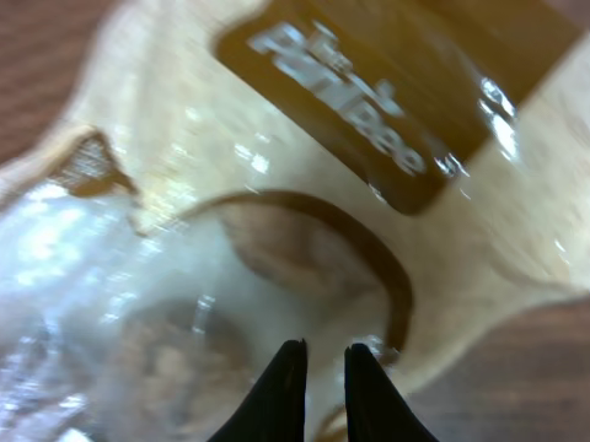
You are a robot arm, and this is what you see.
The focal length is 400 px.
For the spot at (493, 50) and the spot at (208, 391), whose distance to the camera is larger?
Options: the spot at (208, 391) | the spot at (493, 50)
the spot at (208, 391)
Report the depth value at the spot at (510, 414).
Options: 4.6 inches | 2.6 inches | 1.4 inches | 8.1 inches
4.6 inches
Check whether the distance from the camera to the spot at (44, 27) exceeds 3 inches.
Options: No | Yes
Yes
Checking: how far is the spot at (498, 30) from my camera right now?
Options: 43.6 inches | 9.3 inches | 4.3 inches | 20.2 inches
4.3 inches
